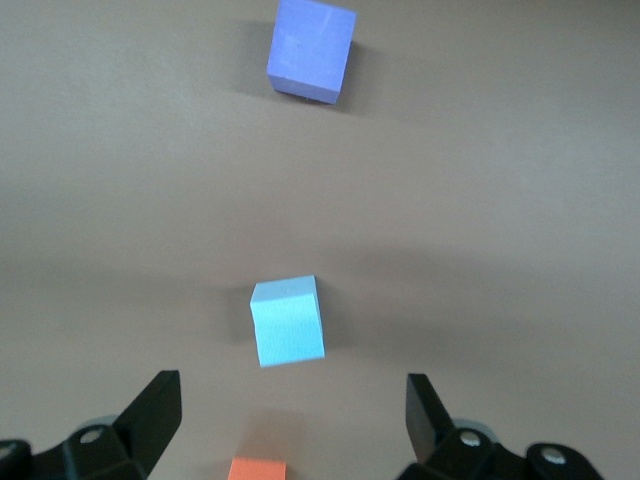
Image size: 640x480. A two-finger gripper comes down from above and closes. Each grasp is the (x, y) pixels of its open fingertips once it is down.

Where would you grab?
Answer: [[247, 324], [330, 310]]

